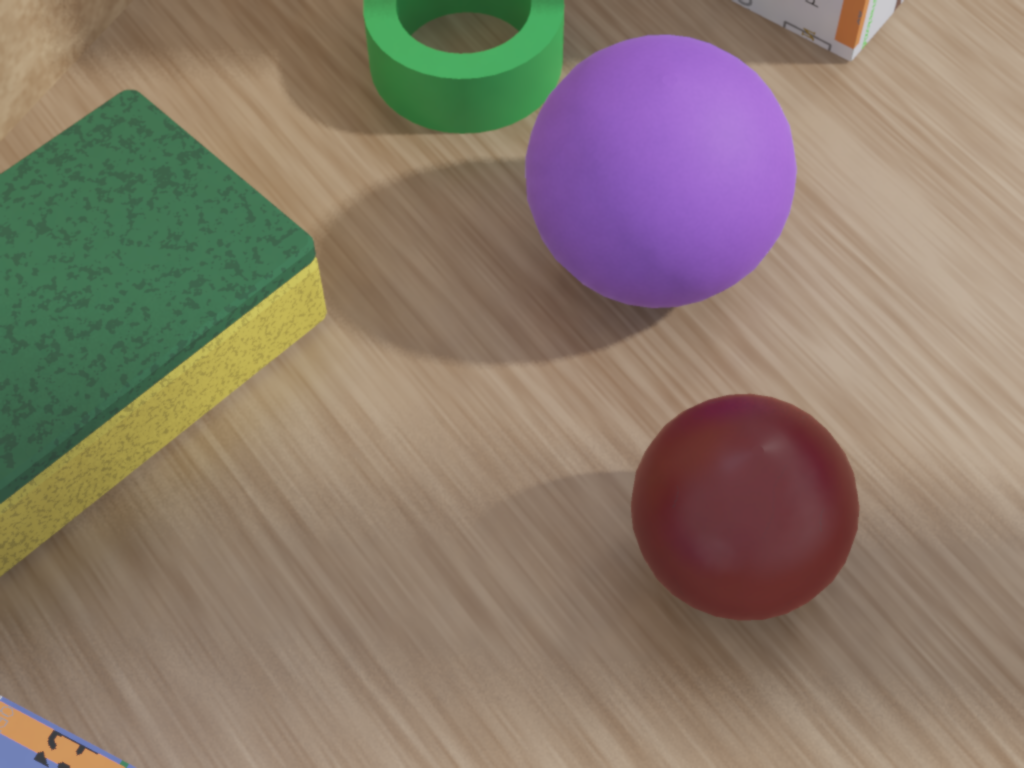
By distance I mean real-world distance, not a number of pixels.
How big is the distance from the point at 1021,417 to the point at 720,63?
0.099 meters

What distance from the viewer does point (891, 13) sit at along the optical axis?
0.402 meters

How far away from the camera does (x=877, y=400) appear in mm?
344

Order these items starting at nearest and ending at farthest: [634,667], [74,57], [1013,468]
[634,667]
[1013,468]
[74,57]

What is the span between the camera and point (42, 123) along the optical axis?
0.387 m

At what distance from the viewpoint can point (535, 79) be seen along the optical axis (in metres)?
0.379

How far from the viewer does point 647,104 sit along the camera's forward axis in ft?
1.033

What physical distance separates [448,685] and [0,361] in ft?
0.355

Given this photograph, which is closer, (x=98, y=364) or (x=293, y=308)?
(x=98, y=364)

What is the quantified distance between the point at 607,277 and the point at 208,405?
88mm

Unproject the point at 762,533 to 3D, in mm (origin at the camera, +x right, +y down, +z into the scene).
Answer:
(44, 26, 286)

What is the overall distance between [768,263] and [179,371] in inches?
5.22

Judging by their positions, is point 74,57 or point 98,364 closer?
point 98,364

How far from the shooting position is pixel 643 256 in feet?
1.054

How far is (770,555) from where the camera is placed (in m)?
0.287

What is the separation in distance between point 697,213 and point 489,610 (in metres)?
0.088

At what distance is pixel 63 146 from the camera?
0.346 meters

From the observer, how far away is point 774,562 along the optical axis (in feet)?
0.943

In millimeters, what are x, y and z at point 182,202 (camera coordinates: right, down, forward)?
(-69, -38, 338)

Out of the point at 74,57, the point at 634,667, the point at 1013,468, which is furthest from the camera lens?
the point at 74,57

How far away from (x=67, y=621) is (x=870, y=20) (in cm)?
23.1

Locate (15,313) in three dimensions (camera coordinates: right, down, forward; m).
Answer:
(-0.099, -0.014, 0.324)

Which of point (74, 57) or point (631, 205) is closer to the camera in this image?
point (631, 205)
